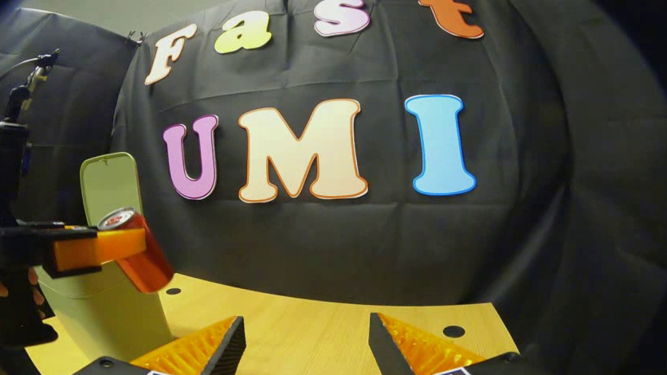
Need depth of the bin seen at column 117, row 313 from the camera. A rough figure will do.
26 cm
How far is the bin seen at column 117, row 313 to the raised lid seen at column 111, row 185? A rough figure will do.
29 cm
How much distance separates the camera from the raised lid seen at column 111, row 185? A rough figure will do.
37 cm
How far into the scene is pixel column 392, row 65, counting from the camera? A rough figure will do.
68 cm
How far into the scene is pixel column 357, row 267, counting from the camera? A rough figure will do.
70 cm
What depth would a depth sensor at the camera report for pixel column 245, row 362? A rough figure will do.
39 cm
